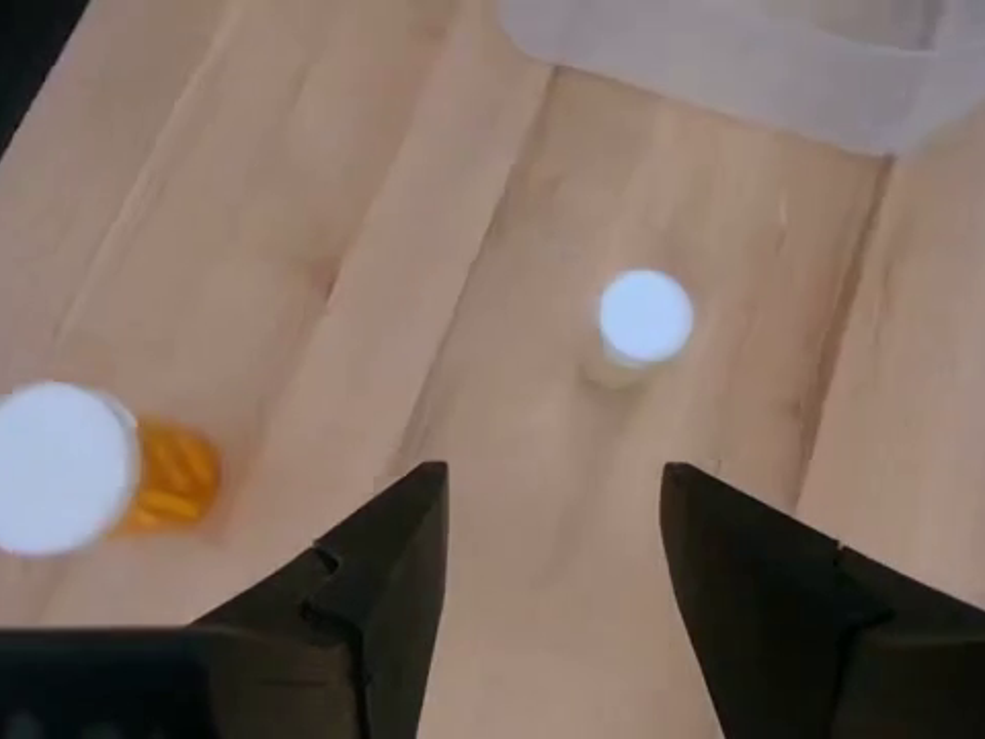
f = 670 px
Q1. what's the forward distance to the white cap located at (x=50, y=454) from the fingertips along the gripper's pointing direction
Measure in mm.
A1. 61

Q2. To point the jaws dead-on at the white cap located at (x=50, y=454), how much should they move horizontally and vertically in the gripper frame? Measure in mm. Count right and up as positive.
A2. -131, -26

